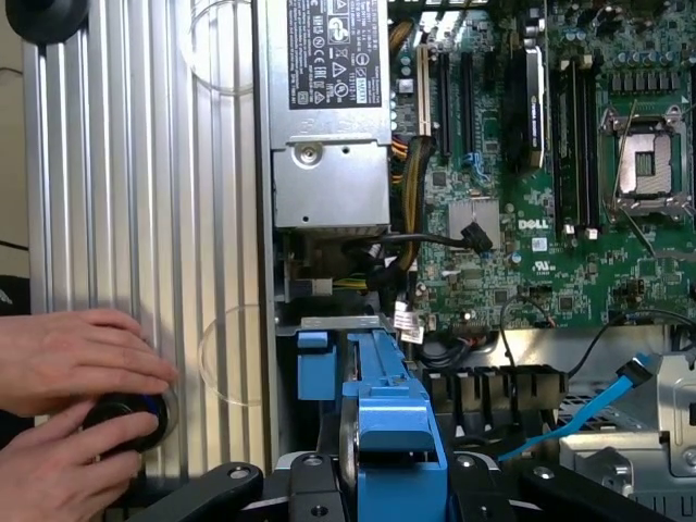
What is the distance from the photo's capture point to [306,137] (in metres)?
0.232

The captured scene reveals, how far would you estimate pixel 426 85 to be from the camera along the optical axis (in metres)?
0.369

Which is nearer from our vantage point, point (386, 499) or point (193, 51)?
point (386, 499)

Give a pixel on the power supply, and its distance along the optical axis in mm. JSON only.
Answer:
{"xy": [332, 109], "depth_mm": 233}

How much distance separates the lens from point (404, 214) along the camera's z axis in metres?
0.307

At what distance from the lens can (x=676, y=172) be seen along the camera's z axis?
38.0cm

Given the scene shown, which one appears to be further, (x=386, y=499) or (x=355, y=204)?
(x=355, y=204)

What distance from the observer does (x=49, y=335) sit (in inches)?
13.05

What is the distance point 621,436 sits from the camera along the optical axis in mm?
302

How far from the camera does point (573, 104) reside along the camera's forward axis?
368mm

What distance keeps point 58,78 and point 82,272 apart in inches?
7.37

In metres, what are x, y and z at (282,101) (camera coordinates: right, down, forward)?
(-0.035, -0.089, 0.232)

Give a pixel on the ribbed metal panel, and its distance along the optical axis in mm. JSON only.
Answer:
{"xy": [152, 216], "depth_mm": 406}

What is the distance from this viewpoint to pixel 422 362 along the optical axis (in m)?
0.385

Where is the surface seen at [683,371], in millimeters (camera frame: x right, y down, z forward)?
(238, 74, 299)

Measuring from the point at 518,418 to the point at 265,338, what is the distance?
0.196 m

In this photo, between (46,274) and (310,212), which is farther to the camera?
(46,274)

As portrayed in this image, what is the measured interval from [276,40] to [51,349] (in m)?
0.283

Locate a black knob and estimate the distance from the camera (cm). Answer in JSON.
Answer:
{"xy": [122, 407], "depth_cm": 35.3}

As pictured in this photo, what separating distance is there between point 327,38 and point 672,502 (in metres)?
0.384
